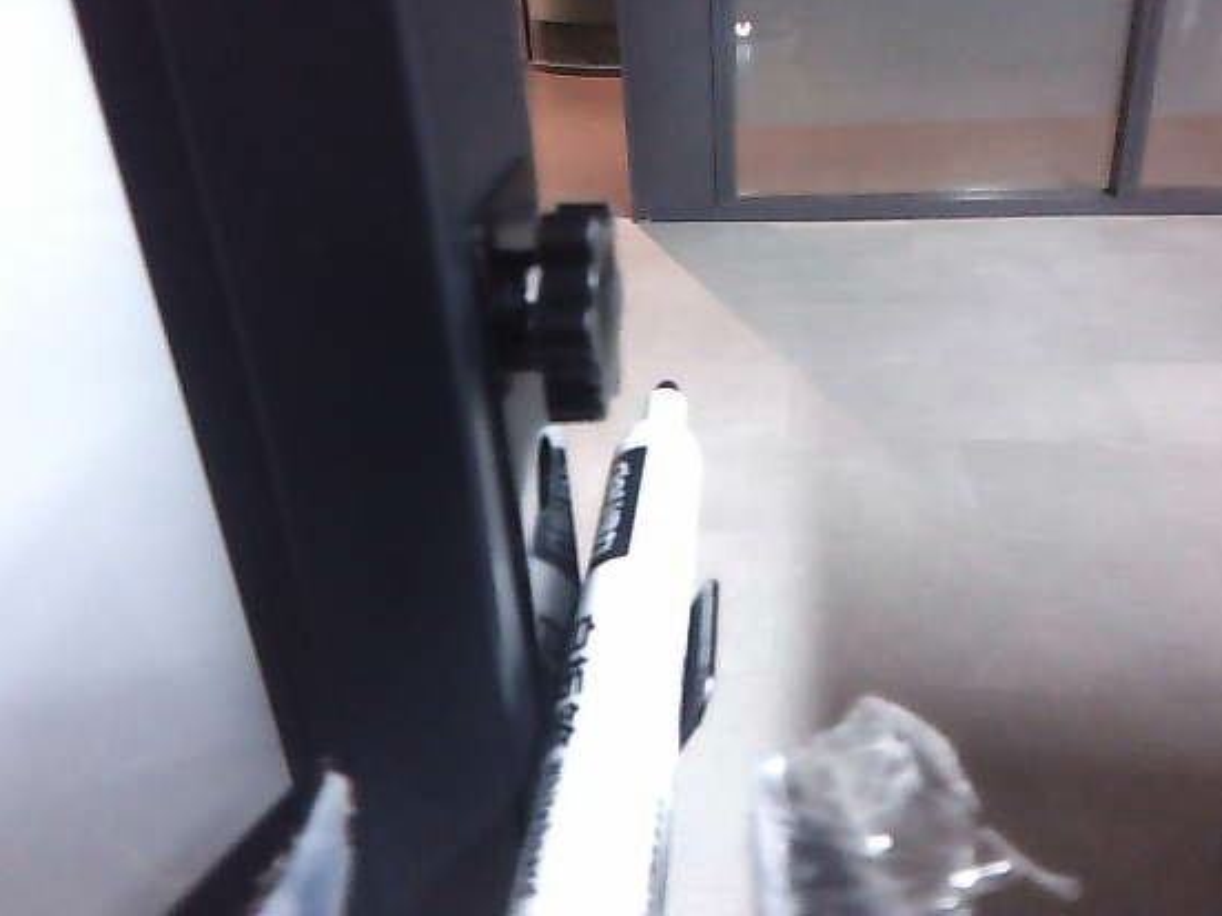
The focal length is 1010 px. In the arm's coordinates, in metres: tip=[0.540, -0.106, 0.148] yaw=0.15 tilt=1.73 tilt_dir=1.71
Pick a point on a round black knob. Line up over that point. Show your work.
Round black knob: at (573, 311)
Spot straight below the gripper: (563, 868)
Error right in the image ≈ 0.004 m
Error up in the image ≈ 0.019 m
Image right, in the arm's axes = (cos(yaw), sin(yaw)) = (cos(0.15), sin(0.15)) = (0.989, 0.149)
Image up, in the arm's axes = (-sin(yaw), cos(yaw)) = (-0.149, 0.989)
Move = error right * image right + error up * image up = 0.004 * (0.989, 0.149) + 0.019 * (-0.149, 0.989) = (0.001, 0.019) m
Goal = tip + move = (0.540, -0.106) + (0.001, 0.019) = (0.541, -0.087) m
Distance to move = sqrt(0.001^2 + 0.019^2) = 0.019 m
Lined up before moving (within 0.02 m)? 0.019 < 0.02, so yes
